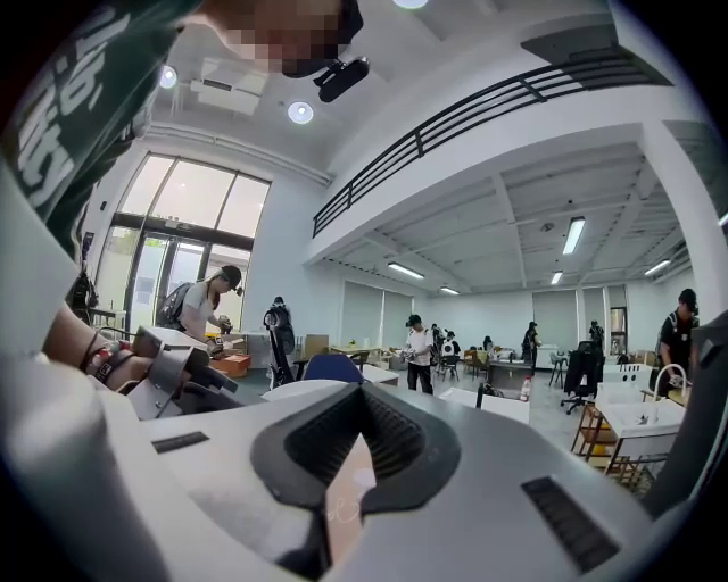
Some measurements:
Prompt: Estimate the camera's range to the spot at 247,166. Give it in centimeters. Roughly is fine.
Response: 307

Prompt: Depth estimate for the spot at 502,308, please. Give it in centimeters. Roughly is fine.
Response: 410

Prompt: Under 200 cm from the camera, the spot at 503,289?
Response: No

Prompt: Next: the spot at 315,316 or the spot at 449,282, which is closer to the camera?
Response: spot at 315,316

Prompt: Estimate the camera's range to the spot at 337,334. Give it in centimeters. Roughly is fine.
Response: 439

